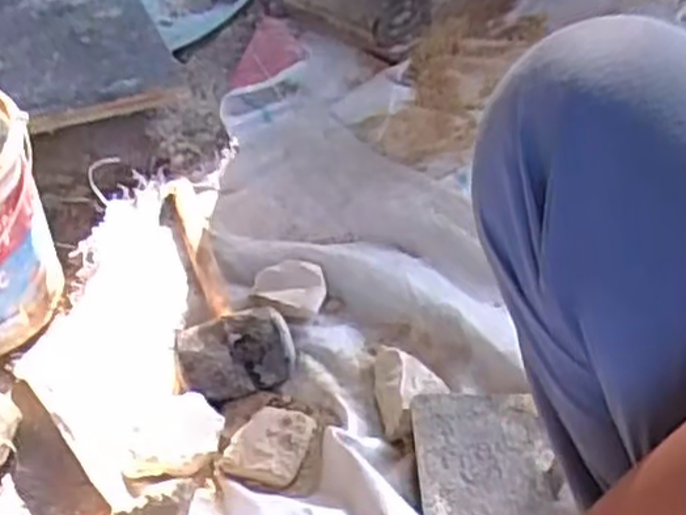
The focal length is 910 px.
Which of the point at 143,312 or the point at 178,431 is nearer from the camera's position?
the point at 178,431

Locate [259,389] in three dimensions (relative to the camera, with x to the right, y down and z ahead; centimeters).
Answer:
(-7.4, 11.7, 79.4)

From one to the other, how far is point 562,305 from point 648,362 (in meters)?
0.045

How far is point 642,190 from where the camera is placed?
39.7cm

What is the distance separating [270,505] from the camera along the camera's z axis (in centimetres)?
71.0

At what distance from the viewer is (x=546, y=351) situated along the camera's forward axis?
44.3cm

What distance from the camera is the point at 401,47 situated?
3.761 feet

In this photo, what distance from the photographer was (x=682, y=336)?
0.399 meters

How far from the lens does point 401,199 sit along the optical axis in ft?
3.043

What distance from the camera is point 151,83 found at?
97.5 cm

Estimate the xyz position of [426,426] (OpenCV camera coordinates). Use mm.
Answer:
(69, 141, 750)

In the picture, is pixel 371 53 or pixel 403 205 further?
pixel 371 53

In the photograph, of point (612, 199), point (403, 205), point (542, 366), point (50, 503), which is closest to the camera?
point (612, 199)

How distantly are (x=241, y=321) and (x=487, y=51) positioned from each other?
58.2cm

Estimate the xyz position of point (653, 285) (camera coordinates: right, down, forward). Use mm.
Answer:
(133, 12, 397)

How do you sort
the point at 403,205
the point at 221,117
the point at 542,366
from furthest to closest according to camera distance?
the point at 221,117 → the point at 403,205 → the point at 542,366

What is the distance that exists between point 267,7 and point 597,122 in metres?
0.810

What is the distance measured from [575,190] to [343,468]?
1.307 feet

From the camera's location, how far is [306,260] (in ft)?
2.860

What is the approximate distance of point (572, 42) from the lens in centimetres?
42.0

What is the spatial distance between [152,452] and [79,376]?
0.092 metres

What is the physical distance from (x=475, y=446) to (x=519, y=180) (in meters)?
0.381

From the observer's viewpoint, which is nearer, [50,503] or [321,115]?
[50,503]
